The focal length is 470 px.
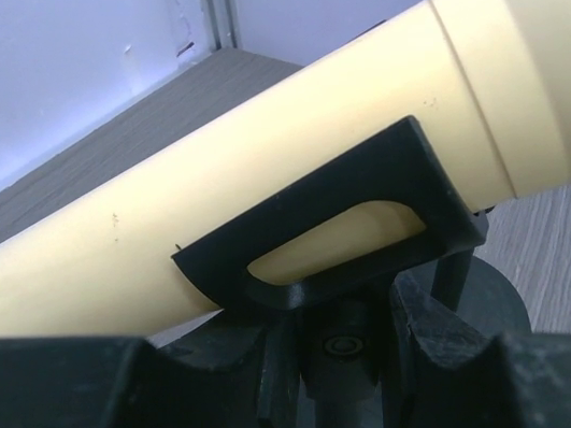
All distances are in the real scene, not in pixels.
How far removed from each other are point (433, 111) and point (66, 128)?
481mm

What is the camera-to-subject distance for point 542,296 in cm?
28.7

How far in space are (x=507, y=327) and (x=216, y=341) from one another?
0.755 ft

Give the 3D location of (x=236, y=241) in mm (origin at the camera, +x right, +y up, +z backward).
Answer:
(-7, -4, -72)

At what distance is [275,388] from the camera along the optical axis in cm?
8.2

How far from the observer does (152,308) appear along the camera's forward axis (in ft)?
0.281

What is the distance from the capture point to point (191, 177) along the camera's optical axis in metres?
0.075

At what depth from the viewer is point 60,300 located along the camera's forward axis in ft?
0.293

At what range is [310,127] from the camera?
0.066 m

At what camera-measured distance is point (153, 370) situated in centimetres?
4.1

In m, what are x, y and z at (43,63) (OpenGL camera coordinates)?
(-0.215, 0.135, -0.445)

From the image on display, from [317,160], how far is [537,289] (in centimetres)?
28.5

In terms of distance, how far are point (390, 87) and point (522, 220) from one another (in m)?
0.321

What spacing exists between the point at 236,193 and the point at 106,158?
1.285 feet

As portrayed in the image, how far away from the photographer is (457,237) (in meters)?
0.066

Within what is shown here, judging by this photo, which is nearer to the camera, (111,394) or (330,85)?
(111,394)

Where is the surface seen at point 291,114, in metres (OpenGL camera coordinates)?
(0.001, 0.014, -0.068)

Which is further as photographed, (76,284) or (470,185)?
(76,284)

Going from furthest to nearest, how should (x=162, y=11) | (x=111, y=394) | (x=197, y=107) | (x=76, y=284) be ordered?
(x=162, y=11) → (x=197, y=107) → (x=76, y=284) → (x=111, y=394)

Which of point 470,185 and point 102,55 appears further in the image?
point 102,55

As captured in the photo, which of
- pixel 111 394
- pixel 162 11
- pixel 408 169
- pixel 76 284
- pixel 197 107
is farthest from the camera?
pixel 162 11

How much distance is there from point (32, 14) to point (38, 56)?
0.115 ft

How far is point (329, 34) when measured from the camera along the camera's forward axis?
0.517m
